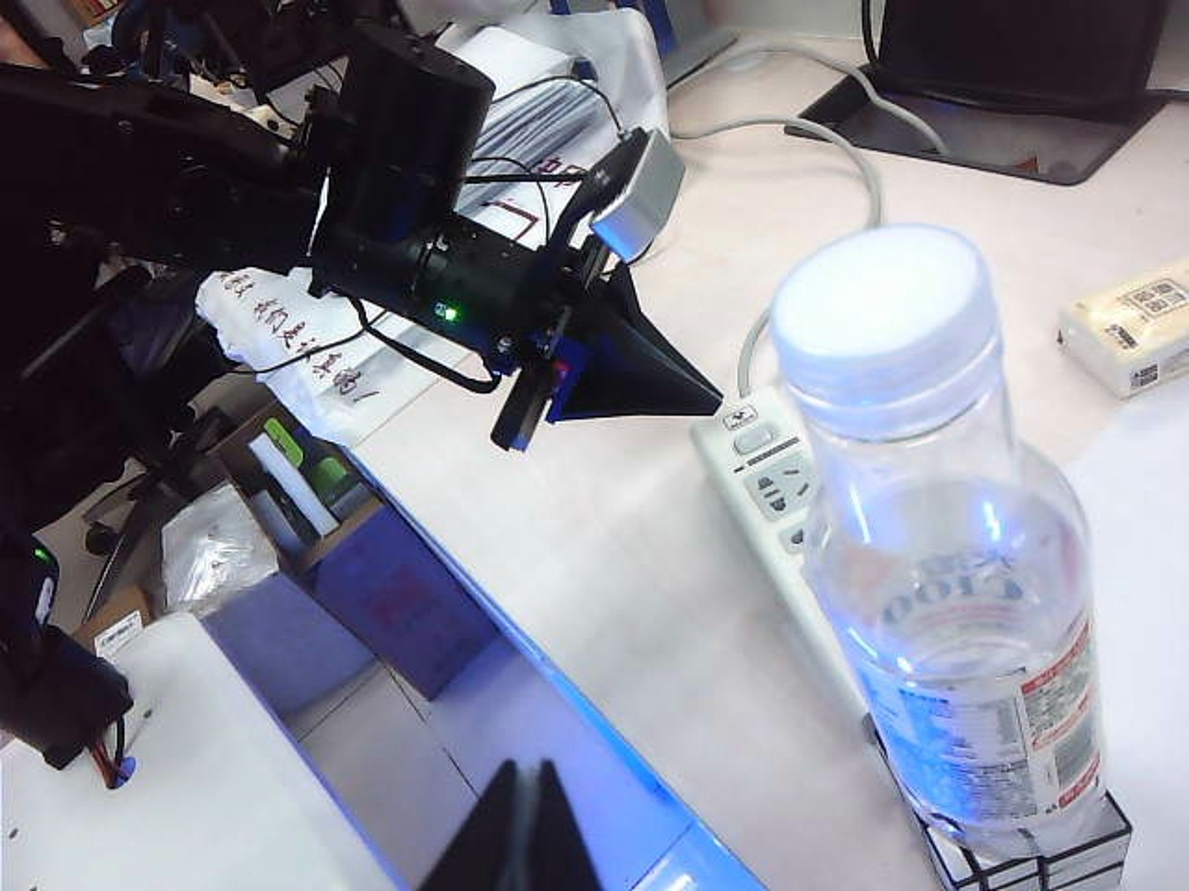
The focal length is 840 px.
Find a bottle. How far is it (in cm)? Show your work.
Pixel: (948, 559)
Endpoints: (817, 598), (1076, 495)
Apparent size = √((1076 - 817)² + (598 - 495)²) = 279 px
Physical size ≈ 6.1 cm
Depth = focal length · physical size / apparent size = 840 · 6.1 / 279 = 18.4 cm
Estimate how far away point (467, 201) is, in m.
0.78
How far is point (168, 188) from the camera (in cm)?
35.1
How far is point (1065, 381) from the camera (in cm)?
45.2
